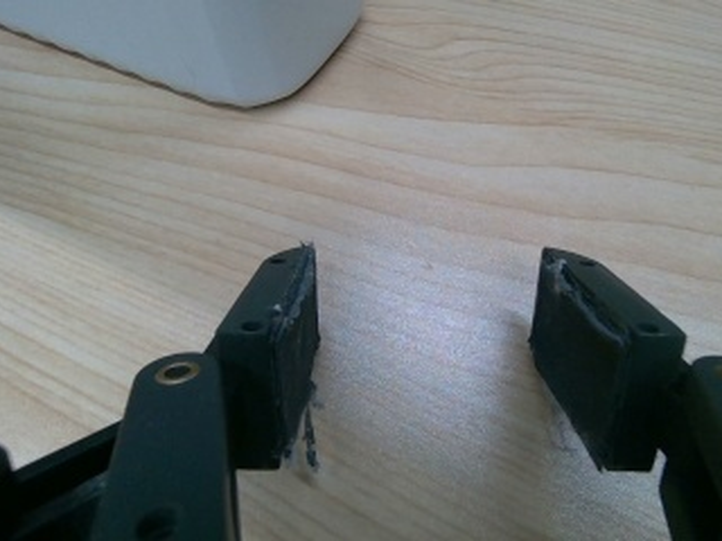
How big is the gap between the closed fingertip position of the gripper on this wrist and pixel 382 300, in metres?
0.010

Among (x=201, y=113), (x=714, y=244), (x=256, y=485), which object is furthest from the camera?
(x=201, y=113)

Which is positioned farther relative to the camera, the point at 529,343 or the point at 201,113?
the point at 201,113

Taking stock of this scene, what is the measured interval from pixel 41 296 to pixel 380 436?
0.086 metres

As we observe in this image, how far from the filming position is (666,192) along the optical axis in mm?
127

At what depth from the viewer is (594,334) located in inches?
2.82

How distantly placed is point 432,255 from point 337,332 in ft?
0.099

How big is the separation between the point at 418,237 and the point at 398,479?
2.23 inches

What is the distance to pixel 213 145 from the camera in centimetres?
14.1

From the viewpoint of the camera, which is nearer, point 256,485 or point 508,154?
point 256,485

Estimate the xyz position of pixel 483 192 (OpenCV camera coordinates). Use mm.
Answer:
(33, -21, 129)

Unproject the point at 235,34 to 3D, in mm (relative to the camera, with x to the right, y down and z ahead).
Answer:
(-31, -58, 122)

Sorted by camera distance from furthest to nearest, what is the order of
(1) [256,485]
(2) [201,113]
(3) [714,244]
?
(2) [201,113] > (3) [714,244] > (1) [256,485]

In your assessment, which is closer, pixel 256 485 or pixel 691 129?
pixel 256 485

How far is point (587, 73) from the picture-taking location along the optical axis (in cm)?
15.1

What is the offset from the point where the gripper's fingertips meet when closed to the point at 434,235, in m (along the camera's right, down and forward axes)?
(0.004, -0.015, 0.012)

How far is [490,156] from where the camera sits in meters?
0.135

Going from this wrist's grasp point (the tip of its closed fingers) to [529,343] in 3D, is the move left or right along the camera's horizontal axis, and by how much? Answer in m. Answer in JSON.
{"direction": "right", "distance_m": 0.023}

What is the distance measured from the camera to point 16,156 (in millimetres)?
142

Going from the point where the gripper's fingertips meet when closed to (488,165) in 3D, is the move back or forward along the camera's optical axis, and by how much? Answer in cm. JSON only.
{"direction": "forward", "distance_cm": 2.2}

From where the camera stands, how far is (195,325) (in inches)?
4.49

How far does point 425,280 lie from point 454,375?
24mm

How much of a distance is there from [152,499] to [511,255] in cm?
9.5

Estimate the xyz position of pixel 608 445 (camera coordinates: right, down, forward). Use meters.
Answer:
(0.036, 0.026, 0.070)

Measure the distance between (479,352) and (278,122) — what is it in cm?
8.7

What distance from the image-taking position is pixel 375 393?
0.104 meters

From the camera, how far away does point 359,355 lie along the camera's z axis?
10.9cm
